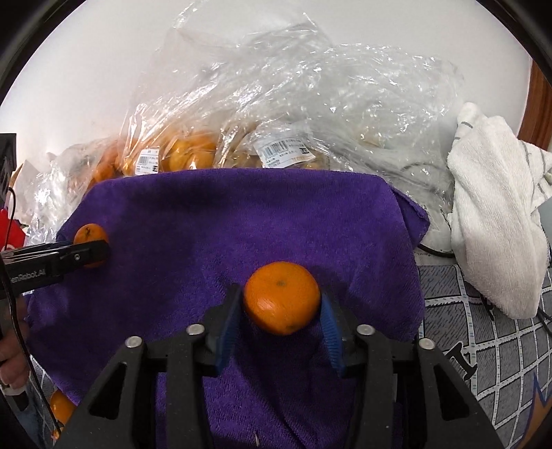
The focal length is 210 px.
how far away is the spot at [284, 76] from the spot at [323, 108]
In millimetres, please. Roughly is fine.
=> 59
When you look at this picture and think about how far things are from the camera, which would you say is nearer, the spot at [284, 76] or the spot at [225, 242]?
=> spot at [225, 242]
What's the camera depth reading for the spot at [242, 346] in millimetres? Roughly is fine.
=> 112
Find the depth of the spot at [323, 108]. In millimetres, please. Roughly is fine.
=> 197
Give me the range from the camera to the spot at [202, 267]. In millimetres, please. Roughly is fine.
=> 148
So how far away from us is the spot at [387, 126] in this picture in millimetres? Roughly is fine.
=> 196
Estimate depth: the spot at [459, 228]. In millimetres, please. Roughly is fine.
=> 130
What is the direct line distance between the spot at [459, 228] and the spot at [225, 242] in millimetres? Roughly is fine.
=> 194
